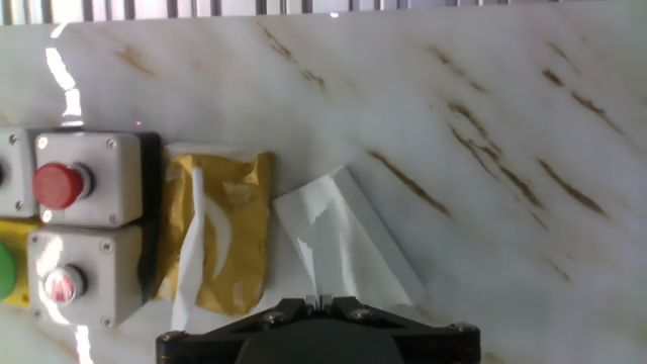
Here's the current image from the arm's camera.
| depth separation the surface at (210, 205) to the surface at (62, 108) | 7.3 cm |
